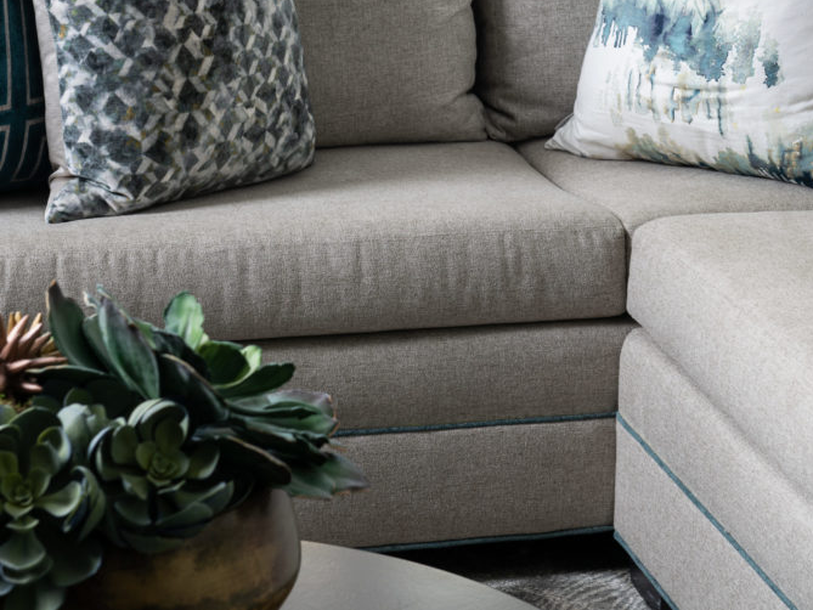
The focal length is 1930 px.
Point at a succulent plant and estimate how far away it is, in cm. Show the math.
Location: (202, 391)
Edges: (49, 306), (365, 481)
Span in pixels = sqrt((365 - 49)^2 + (481 - 306)^2) = 361 px
Physical span: about 34.4 cm
Distance = focal length * physical span / span in pixels = 1930 * 34.4 / 361 = 183.9 cm
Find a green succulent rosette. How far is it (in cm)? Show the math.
Location: (157, 478)
Edges: (141, 402), (173, 547)
Span in pixels = sqrt((173 - 141)^2 + (547 - 402)^2) = 148 px
Physical span: about 13.7 cm
Distance = focal length * physical span / span in pixels = 1930 * 13.7 / 148 = 178.7 cm
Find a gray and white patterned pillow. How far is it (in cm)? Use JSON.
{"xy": [165, 43], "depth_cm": 284.5}
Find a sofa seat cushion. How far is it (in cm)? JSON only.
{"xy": [673, 188], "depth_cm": 303.0}
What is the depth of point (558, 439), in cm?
289.3
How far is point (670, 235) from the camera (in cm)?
280.4
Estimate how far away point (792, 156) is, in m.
3.002
